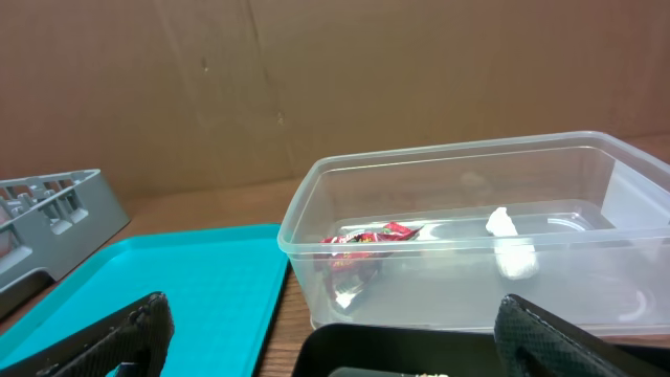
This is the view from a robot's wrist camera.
| fingertip distance (the teal tray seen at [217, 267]) | 14.7 inches |
